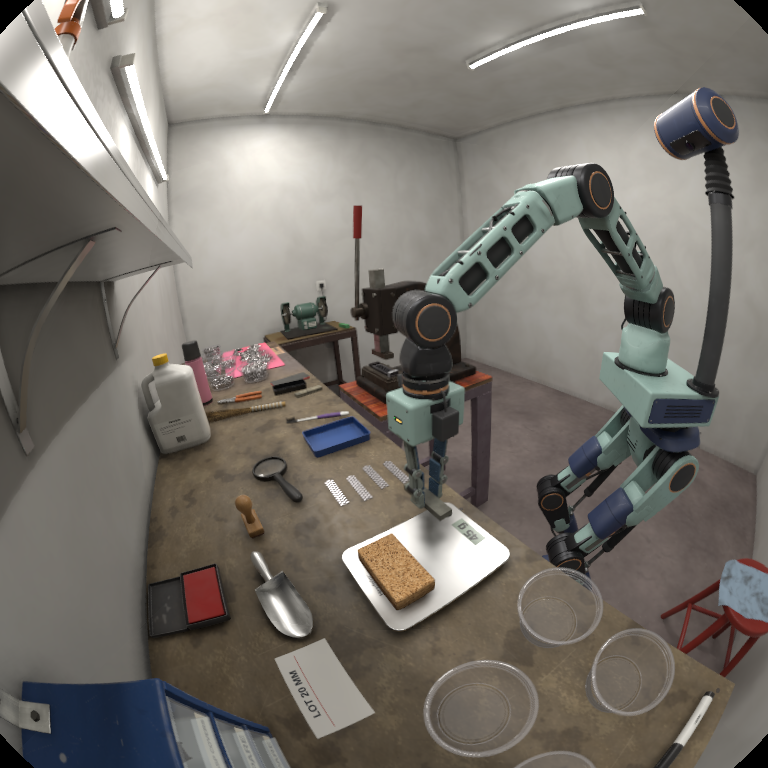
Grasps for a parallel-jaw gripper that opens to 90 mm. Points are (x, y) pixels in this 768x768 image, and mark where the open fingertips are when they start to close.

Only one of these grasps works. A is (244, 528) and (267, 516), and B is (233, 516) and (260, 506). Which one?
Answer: B

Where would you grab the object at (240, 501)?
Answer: [[234, 515], [258, 505]]

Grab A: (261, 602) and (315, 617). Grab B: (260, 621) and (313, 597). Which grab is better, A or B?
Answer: B

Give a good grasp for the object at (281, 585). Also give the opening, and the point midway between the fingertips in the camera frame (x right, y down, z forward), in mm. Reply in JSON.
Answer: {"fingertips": [[255, 607], [299, 584]], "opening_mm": 78, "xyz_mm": [-156, 313, 370]}

